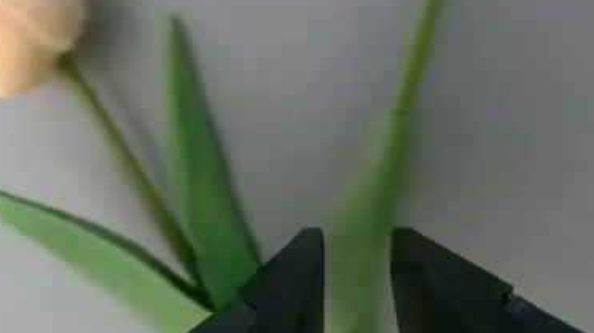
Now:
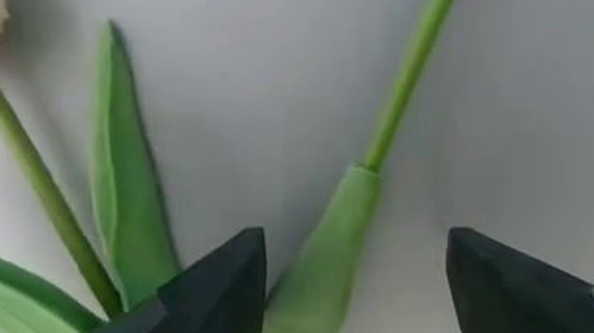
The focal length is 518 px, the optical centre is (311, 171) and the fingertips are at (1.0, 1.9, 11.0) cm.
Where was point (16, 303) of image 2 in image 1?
[115, 256]
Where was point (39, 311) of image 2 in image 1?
[132, 263]
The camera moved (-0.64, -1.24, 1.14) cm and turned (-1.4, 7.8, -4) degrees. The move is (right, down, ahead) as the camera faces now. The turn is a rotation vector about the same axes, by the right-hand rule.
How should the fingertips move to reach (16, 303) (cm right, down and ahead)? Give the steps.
Same point in image 1: (115, 256)
Lens distortion: small
Without the rotation = (115, 256) rotated by (1.4, -7.8, 4) degrees = (25, 231)
Parallax in y = 231 − 303 = -72 px
Pixels from centre = 231 − 171 = 60 px
Depth = (focal length × move down − pixels from centre × move ahead) ÷ parallax = (518 × (-1.24) − 60 × 1.14) ÷ (-72) = (-642.32 − 68.4) ÷ (-72) = -710.72 ÷ (-72) = 9.9 cm
Right of the camera = (x − centre x) × depth ÷ focal length = (16 − 311) × 9.9 ÷ 518 = -5.6 cm
Down from the camera = (y − centre y) × depth ÷ focal length = (303 − 171) × 9.9 ÷ 518 = 2.5 cm
Offset = (right, down, depth) − fingertips = (-5.6, 2.5, 9.9) − (1.0, 1.9, 11.0) = (-6.6, 0.6, -1.1) cm
Between the fingers? no
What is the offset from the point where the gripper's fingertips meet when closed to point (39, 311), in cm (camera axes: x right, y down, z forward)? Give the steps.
Same point in image 1: (132, 263)
Lens distortion: small
Without the rotation = (132, 263) rotated by (1.4, -7.8, 4) degrees = (44, 239)
Parallax in y = 239 − 311 = -72 px
Pixels from centre = 239 − 171 = 68 px
Depth = (focal length × move down − pixels from centre × move ahead) ÷ parallax = (518 × (-1.24) − 68 × 1.14) ÷ (-72) = (-642.32 − 77.52) ÷ (-72) = -719.84 ÷ (-72) = 10.0 cm
Right of the camera = (x − centre x) × depth ÷ focal length = (39 − 311) × 10.0 ÷ 518 = -5.3 cm
Down from the camera = (y − centre y) × depth ÷ focal length = (311 − 171) × 10.0 ÷ 518 = 2.7 cm
Offset = (right, down, depth) − fingertips = (-5.3, 2.7, 10.0) − (1.0, 1.9, 11.0) = (-6.3, 0.8, -1.0) cm
Between the fingers? no
